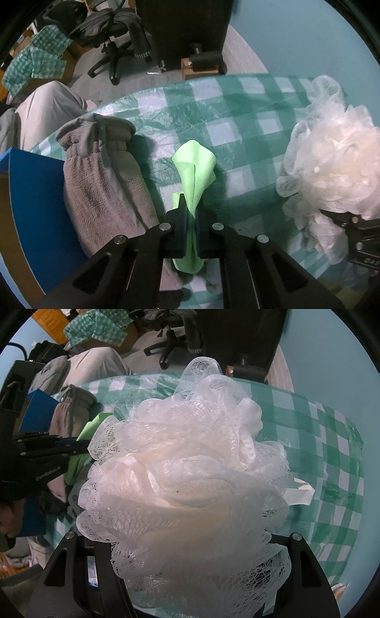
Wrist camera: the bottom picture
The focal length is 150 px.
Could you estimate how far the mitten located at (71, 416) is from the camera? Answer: roughly 0.179 metres
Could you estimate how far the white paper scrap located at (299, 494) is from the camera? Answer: roughly 0.130 metres
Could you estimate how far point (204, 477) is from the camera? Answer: roughly 0.068 metres
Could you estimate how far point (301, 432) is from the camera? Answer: roughly 0.159 metres
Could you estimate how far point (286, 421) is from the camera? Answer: roughly 0.166 metres
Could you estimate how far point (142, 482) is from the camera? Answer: roughly 0.074 metres
